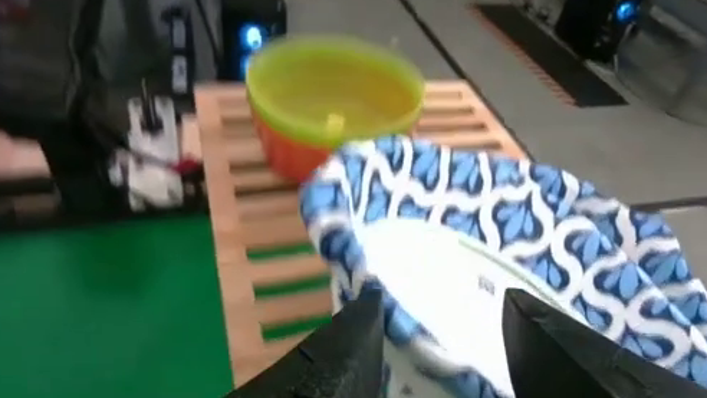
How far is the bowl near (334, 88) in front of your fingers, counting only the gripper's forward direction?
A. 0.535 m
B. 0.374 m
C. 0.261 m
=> C
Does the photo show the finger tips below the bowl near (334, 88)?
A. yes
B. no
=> A
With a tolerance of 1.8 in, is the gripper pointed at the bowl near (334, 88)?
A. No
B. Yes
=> A
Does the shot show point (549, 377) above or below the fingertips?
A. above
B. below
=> B
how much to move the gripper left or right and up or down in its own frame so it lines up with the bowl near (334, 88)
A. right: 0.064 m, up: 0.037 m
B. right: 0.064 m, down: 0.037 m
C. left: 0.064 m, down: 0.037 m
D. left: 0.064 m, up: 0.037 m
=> D
